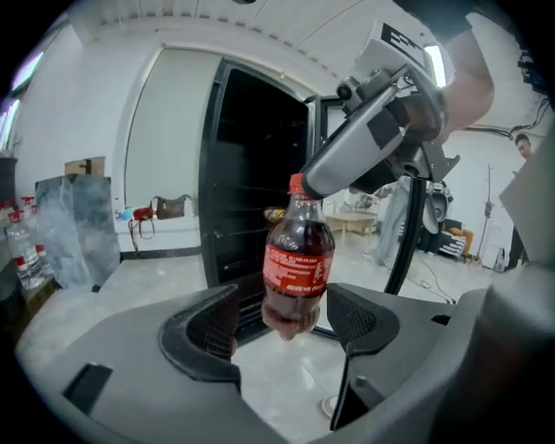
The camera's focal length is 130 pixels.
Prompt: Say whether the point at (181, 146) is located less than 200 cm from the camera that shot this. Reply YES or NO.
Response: YES

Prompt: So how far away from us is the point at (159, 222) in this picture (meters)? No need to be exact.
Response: 0.96 m

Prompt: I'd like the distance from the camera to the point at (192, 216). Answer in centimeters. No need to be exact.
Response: 121 cm

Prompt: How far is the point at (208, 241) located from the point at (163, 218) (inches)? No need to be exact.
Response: 46 in

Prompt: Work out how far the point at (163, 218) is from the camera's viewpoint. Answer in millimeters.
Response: 994 mm

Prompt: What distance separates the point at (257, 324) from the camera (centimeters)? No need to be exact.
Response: 52 cm

